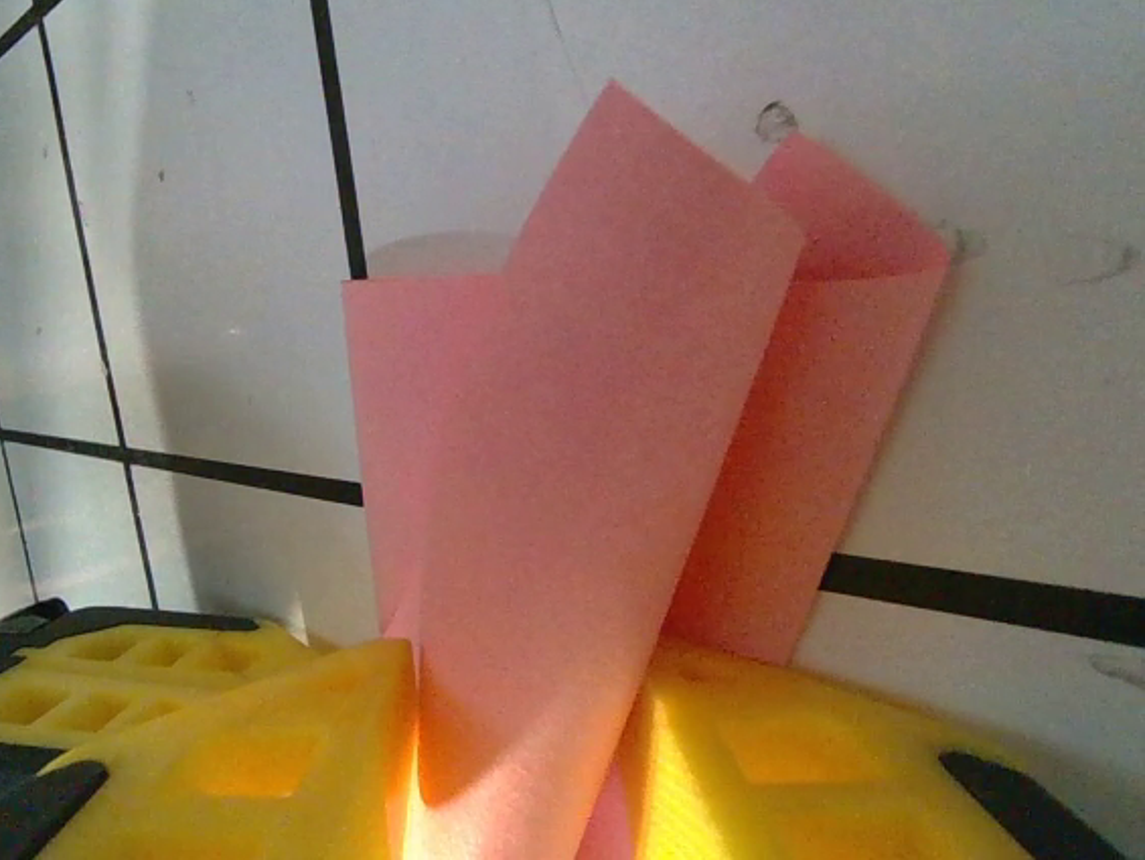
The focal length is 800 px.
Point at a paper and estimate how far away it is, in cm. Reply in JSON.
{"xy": [872, 266], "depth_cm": 6.7}
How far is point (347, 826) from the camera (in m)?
0.061
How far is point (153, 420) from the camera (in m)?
0.173
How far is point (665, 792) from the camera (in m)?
0.070
